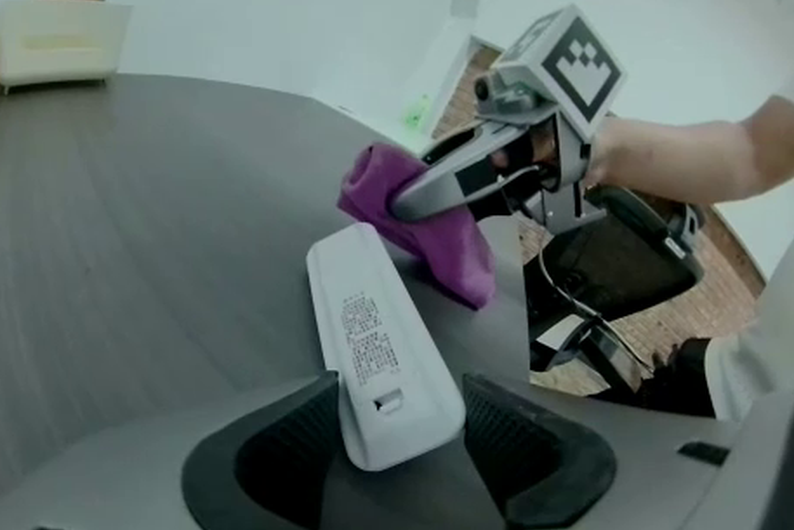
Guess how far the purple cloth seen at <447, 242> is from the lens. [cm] About 20.1 cm.
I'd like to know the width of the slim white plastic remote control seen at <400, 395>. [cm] 4.4 cm, roughly.
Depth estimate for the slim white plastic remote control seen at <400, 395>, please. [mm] Somewhere near 90 mm.
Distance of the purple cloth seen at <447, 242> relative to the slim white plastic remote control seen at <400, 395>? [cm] Looks like 13.2 cm.
